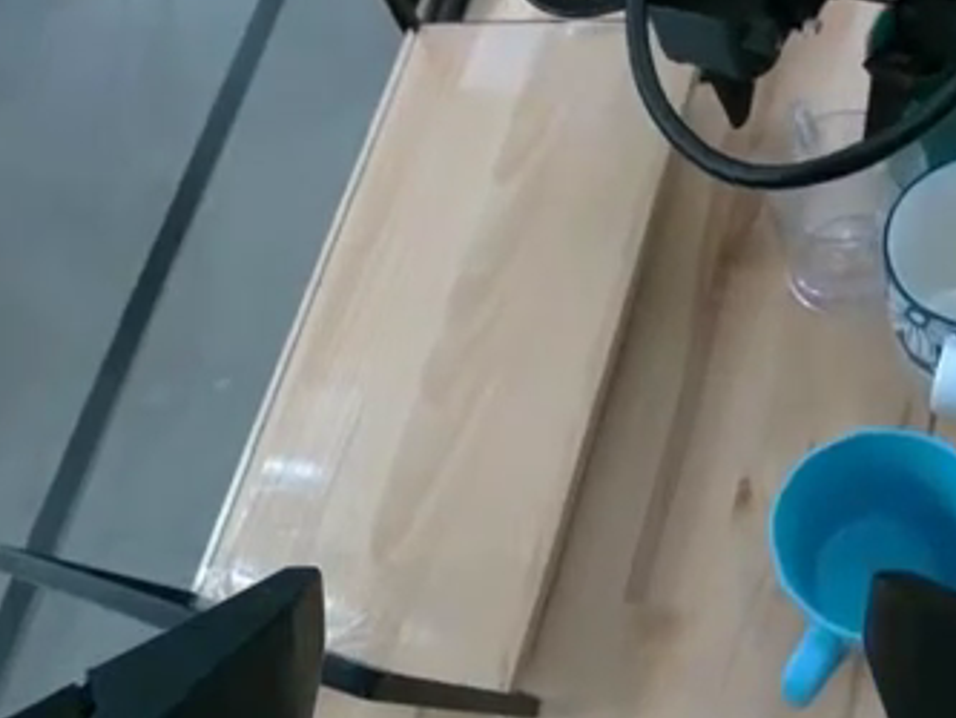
Facing the same way as the lens, would the blue cup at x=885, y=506 be off to your right or left?
Options: left | right
-> right
Coming at the blue cup from the side opposite the gripper: is that from the left or right in the image?
Options: left | right
-> right
Pushing the handle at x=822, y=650 leftward: does that bring it nearer the image centre?
Options: yes | no
-> yes
